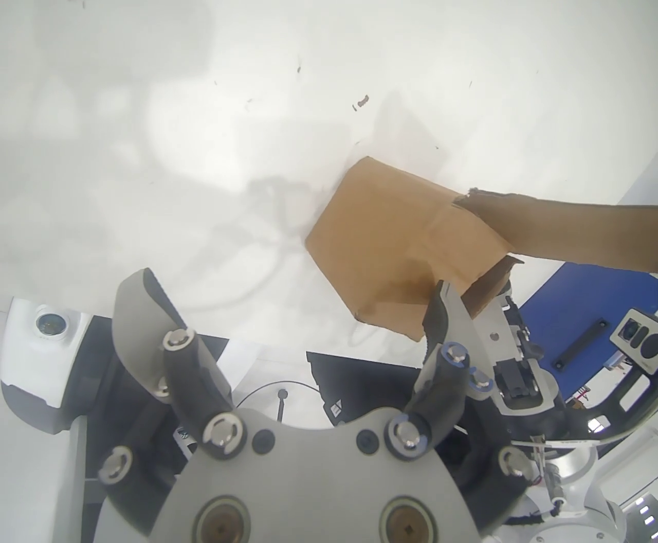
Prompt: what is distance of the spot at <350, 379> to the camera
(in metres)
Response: Roughly 0.750 m.

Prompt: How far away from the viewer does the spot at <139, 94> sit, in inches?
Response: Roughly 4.3 in.

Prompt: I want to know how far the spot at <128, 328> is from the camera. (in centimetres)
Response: Roughly 7.5 cm.

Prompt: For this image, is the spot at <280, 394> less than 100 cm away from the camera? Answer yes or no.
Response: No.

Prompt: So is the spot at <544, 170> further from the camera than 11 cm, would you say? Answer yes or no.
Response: Yes.

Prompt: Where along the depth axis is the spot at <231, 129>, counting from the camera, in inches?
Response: Roughly 5.2 in.

